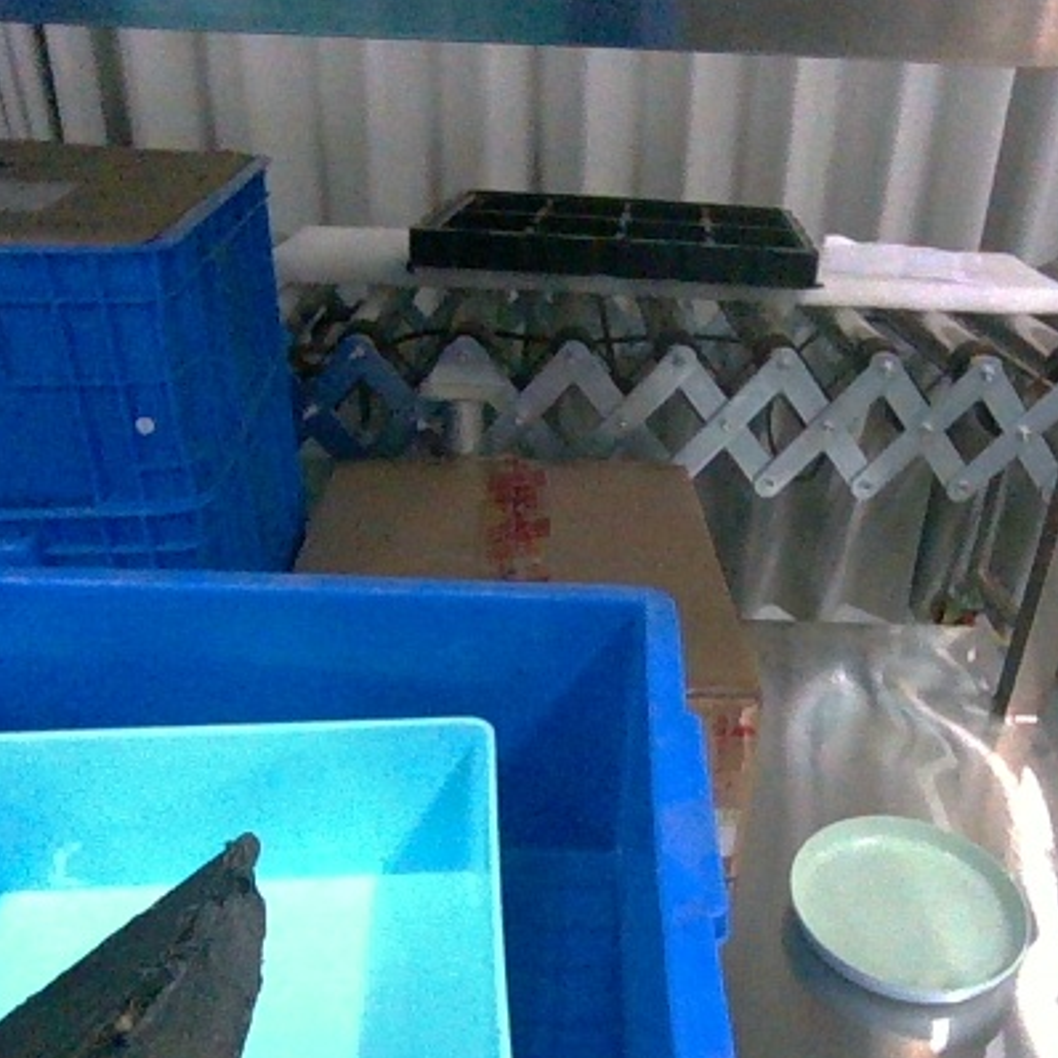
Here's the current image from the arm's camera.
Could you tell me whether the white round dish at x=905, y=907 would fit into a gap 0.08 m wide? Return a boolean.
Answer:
false
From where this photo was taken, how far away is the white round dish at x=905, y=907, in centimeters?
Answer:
Around 85.9 cm.
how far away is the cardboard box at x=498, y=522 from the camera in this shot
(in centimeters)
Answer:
Approximately 102.1 cm.
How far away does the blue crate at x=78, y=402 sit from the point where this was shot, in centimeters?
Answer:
64.7 cm.
